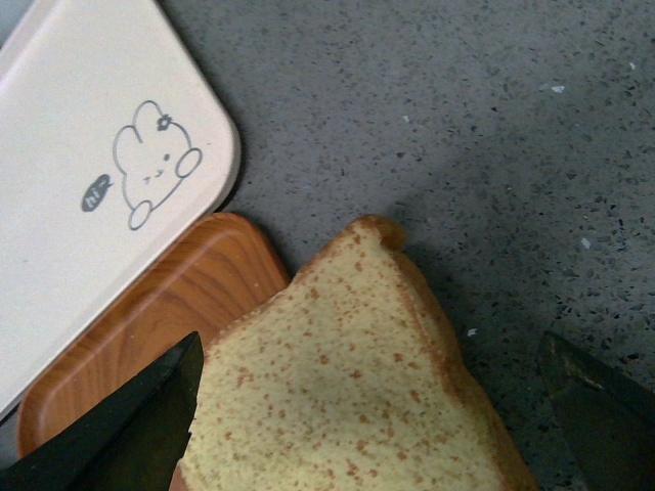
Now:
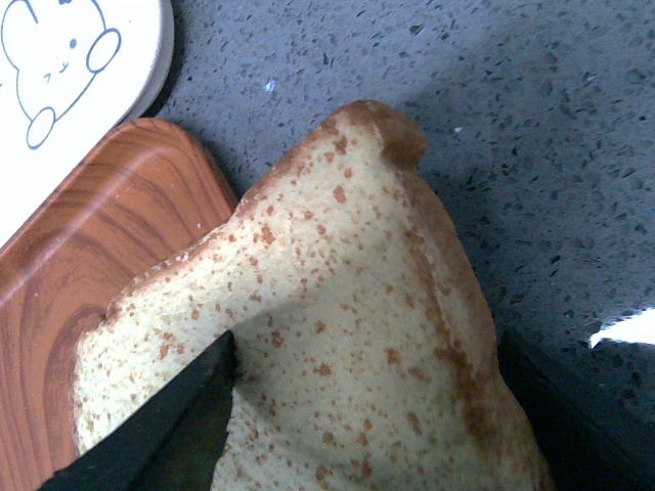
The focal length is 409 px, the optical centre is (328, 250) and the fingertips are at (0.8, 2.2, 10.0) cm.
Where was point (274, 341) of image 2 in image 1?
[322, 361]
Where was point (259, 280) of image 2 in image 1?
[310, 322]
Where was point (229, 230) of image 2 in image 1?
[289, 292]
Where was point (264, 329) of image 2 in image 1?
[314, 354]
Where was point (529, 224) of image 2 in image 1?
[477, 281]
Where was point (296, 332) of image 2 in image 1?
[336, 353]
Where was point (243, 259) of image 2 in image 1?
[298, 310]
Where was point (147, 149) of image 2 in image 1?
[220, 232]
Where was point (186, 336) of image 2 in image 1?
[255, 366]
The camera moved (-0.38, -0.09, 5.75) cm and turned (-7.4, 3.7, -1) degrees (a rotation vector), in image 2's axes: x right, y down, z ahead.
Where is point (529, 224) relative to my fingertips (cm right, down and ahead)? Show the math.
In image 1: (477, 281)
Lens distortion: small
With the camera's turn undone = (477, 281) rotated by (7.4, -3.7, 1) degrees = (447, 230)
Disparity in x = 447 - 529 = -82 px
Pixels from centre = 447 - 328 = 119 px
Depth = (focal length * move right - pixels from centre * move ahead) / disparity = (409 * (-0.38) - 119 * 5.75) / (-82) = (-155.42 - 684.25) / (-82) = -839.67 / (-82) = 10.2 cm
Right of the camera = (x - centre x) * depth / focal length = (529 - 328) * 10.2 / 409 = 5.0 cm
Down from the camera = (y - centre y) * depth / focal length = (224 - 250) * 10.2 / 409 = -0.6 cm
From the fingertips = (right, down, depth) - fingertips = (5.0, -0.6, 10.2) - (0.8, 2.2, 10.0) = (4.2, -2.8, 0.2) cm
If I closed now, would that point be between the fingertips? no
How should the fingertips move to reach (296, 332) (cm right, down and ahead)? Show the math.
In image 1: (336, 353)
Lens distortion: small
With the camera's turn undone = (336, 353) rotated by (7.4, -3.7, 1) degrees = (308, 298)
Disparity in y = 298 - 332 = -34 px
Pixels from centre = 298 - 250 = 48 px
Depth = (focal length * move down - pixels from centre * move ahead) / disparity = (409 * (-0.09) - 48 * 5.75) / (-34) = (-36.81 - 276) / (-34) = -312.81 / (-34) = 9.2 cm
Right of the camera = (x - centre x) * depth / focal length = (296 - 328) * 9.2 / 409 = -0.7 cm
Down from the camera = (y - centre y) * depth / focal length = (332 - 250) * 9.2 / 409 = 1.8 cm
From the fingertips = (right, down, depth) - fingertips = (-0.7, 1.8, 9.2) - (0.8, 2.2, 10.0) = (-1.5, -0.4, -0.8) cm
If I closed now, would that point be between the fingertips? yes
